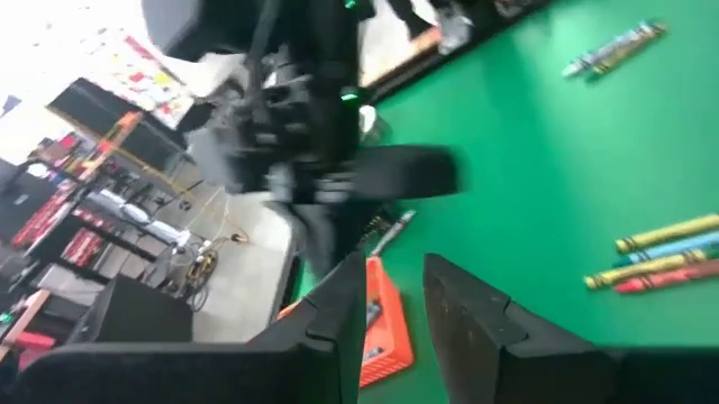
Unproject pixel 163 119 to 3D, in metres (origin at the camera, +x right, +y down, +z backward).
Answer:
(-2.865, -1.235, -5.197)

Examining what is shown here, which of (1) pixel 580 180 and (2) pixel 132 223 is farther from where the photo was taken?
(2) pixel 132 223

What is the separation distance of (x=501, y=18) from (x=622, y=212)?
432mm

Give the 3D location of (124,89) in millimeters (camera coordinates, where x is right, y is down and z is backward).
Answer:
(-3093, -1507, -4671)

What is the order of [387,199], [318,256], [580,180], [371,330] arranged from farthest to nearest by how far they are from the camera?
[371,330] > [580,180] > [318,256] > [387,199]

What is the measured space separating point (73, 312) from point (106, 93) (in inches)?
116.69

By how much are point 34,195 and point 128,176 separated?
1.778 meters

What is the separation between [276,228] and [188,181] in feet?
8.791

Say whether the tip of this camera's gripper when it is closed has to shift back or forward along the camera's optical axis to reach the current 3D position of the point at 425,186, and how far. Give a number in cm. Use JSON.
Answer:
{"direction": "forward", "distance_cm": 7.0}

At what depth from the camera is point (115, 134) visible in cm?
377.7

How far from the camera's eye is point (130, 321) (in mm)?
2125

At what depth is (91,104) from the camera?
4.076 metres

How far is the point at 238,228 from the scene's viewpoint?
2.986 meters

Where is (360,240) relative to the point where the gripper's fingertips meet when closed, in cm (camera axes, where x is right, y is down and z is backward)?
(-1.2, 0.6, -14.8)

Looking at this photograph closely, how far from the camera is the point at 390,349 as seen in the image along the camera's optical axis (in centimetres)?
32.1

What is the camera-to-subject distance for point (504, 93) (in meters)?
0.504

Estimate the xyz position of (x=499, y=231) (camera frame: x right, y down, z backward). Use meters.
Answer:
(0.144, 0.028, -0.383)

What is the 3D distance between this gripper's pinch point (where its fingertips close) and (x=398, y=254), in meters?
0.353

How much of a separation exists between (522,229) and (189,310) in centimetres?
277.9

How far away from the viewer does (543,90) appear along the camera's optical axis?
460mm

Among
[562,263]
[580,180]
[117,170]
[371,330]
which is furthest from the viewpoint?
[117,170]

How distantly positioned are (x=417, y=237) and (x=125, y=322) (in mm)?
2272

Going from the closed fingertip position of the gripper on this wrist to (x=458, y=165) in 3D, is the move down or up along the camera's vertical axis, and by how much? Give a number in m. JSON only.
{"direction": "up", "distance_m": 0.041}

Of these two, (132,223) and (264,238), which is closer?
(264,238)

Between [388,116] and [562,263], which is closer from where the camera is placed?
[562,263]

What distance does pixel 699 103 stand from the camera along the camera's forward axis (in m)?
0.324

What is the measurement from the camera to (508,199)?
0.399 metres
